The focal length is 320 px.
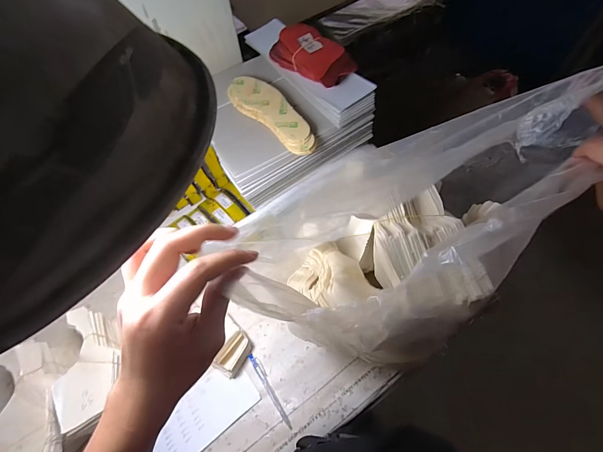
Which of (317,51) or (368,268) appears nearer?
(368,268)

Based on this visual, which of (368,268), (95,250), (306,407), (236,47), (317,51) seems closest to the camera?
(95,250)

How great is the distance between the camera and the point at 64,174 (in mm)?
128

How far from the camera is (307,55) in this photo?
0.612m

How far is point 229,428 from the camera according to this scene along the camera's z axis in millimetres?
547

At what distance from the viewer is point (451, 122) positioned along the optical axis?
0.390m

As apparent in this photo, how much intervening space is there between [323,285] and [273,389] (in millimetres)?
292

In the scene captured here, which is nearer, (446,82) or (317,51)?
(317,51)

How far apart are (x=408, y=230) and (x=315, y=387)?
35.4cm

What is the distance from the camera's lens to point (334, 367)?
0.581 meters

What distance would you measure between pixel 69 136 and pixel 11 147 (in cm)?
1.9

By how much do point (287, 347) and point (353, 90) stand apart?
52.0 centimetres

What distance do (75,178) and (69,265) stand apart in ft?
0.119

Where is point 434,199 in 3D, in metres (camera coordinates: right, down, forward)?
(0.176, -0.035, 0.418)

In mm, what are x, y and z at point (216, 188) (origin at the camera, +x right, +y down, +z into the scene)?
(-208, -93, 774)

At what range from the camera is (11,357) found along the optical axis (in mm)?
507

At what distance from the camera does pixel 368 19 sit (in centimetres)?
111.9

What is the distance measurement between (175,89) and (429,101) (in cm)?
173.0

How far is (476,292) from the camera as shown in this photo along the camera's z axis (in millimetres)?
348

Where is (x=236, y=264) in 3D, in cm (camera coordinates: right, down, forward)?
(-4.9, 2.9, 24.0)

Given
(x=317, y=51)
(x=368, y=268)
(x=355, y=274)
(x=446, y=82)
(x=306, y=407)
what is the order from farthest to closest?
(x=446, y=82) → (x=317, y=51) → (x=306, y=407) → (x=368, y=268) → (x=355, y=274)

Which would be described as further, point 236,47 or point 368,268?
point 236,47

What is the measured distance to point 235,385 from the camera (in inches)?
22.76
